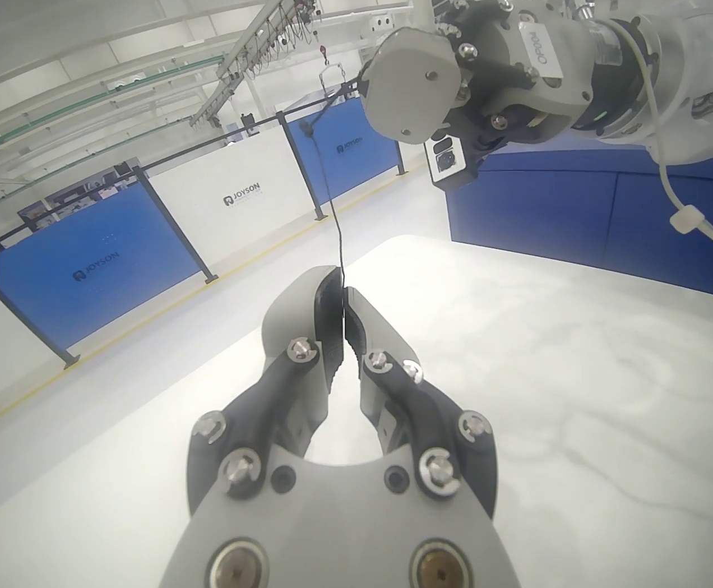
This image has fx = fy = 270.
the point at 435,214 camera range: 232 centimetres
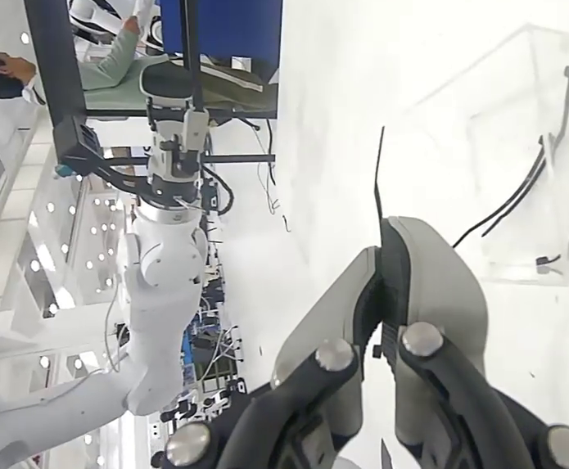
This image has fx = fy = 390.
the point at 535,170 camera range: 16 centimetres
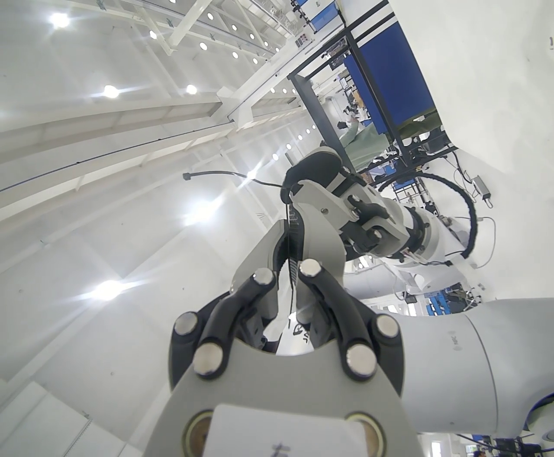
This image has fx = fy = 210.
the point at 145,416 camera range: 307 centimetres
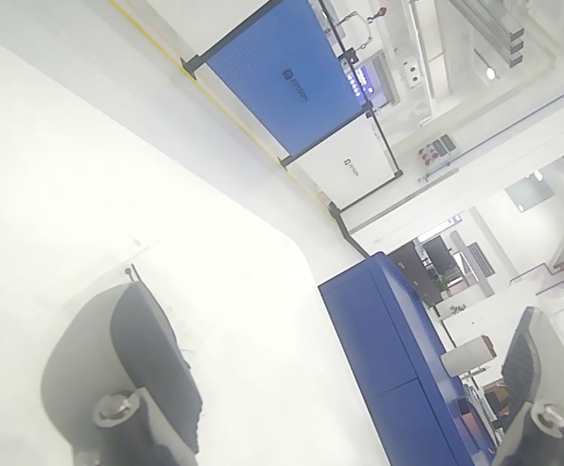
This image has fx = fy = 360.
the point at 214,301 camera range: 46 centimetres
